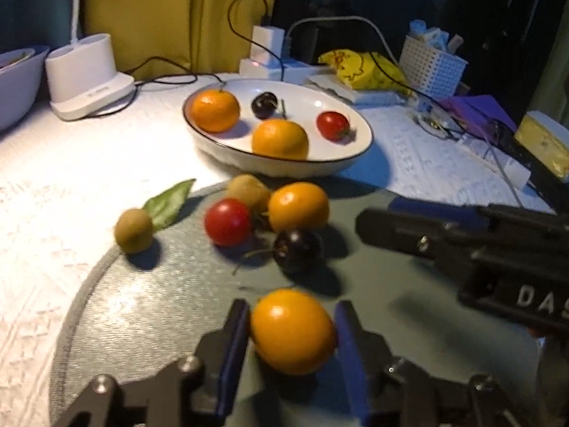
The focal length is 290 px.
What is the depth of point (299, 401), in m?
0.116
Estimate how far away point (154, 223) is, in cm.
16.7
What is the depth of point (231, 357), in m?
0.084
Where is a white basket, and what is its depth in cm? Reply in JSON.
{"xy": [434, 65], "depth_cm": 39.8}
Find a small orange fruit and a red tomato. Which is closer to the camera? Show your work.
Small orange fruit: pixel (292, 334), depth: about 10.3 cm
Red tomato: pixel (228, 221), depth: about 15.3 cm
Compare the depths: 10.3 < 15.3
Closer to the camera: small orange fruit
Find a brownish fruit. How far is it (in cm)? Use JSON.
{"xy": [248, 189], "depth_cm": 17.2}
